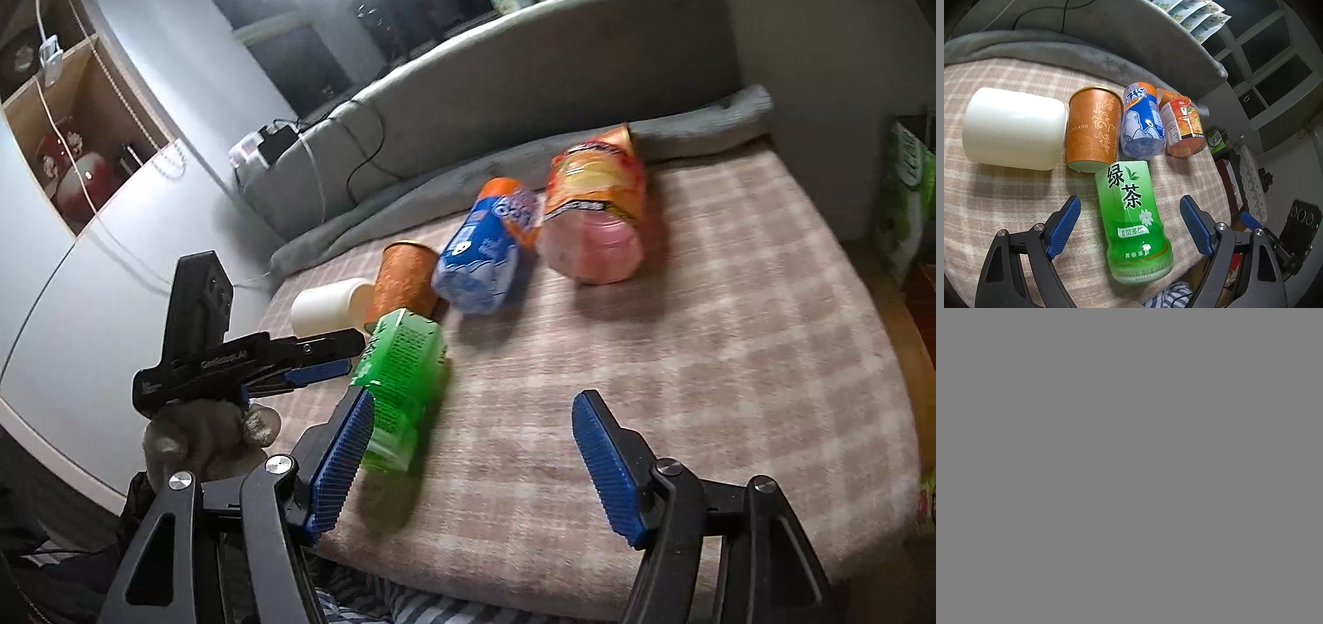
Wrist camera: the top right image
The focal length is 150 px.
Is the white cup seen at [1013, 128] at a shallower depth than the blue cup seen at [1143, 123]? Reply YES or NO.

YES

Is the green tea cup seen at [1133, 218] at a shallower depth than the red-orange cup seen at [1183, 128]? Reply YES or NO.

YES

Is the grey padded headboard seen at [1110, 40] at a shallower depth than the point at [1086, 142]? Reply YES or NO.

NO

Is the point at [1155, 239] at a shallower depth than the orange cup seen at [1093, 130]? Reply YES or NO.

YES

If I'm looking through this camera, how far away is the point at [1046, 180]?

Somewhere near 13.9 cm.

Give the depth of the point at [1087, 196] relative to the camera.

I'd say 15.9 cm.

